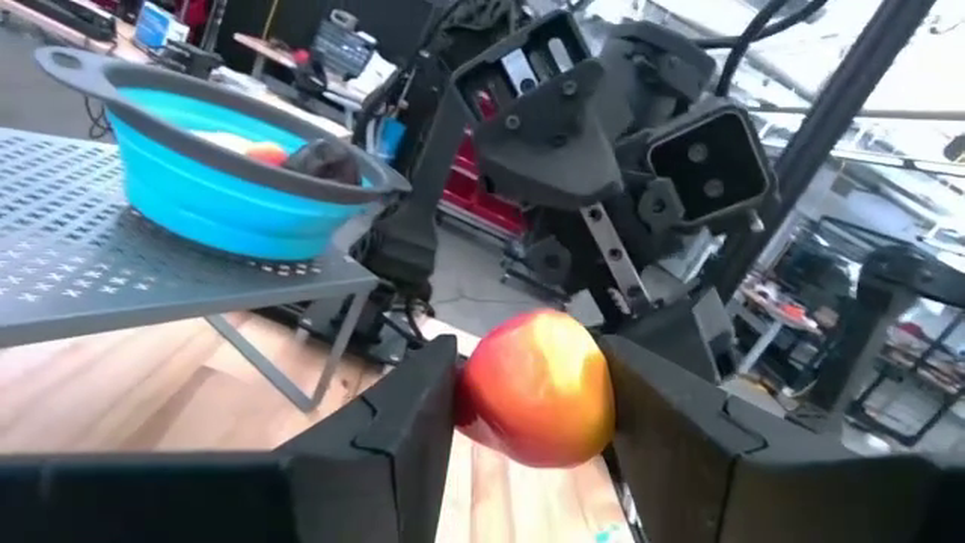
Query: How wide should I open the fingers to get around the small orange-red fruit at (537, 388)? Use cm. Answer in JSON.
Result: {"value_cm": 2.8}
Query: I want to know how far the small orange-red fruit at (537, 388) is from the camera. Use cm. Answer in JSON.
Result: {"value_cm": 8.1}
